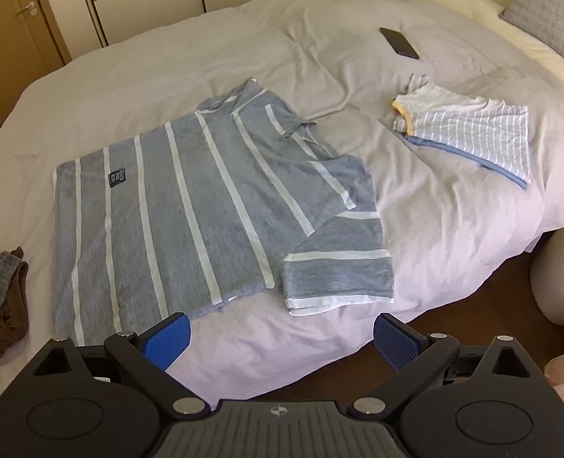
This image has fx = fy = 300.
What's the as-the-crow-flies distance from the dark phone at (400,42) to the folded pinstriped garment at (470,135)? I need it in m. 0.388
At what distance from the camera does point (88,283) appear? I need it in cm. 41.0
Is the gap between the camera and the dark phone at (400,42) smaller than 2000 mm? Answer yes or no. Yes.
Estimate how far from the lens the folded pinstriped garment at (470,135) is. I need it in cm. 51.9
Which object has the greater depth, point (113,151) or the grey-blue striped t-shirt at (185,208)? point (113,151)
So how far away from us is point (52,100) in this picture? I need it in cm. 79.4
